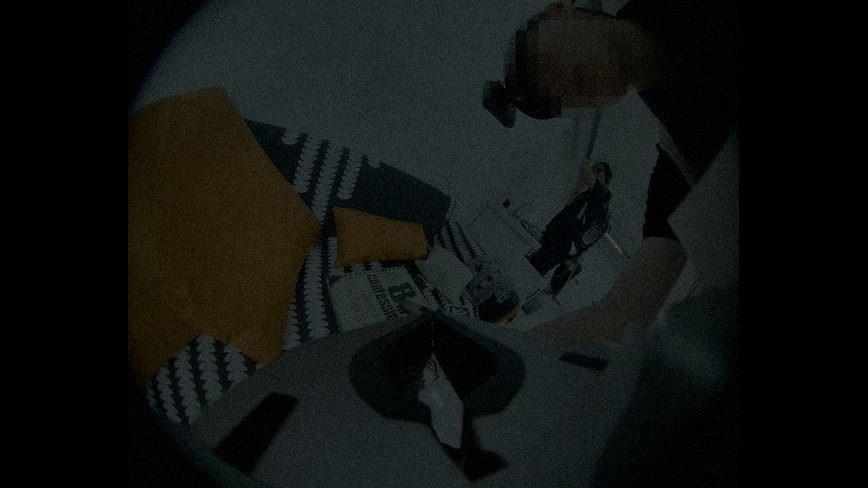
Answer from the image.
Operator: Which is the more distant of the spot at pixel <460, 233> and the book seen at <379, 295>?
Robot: The spot at pixel <460, 233>.
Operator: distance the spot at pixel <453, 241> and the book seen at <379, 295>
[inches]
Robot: About 19.9 inches.
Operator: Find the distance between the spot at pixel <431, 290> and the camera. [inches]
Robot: About 21.8 inches.
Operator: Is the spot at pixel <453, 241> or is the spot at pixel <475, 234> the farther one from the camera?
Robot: The spot at pixel <475, 234>.
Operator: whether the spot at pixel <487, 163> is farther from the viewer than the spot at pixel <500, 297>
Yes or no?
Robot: Yes.
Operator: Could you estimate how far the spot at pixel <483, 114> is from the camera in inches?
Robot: About 20.0 inches.
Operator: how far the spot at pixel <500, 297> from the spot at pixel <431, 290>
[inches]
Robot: About 12.4 inches.
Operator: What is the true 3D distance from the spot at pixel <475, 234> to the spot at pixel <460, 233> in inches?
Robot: About 17.3 inches.
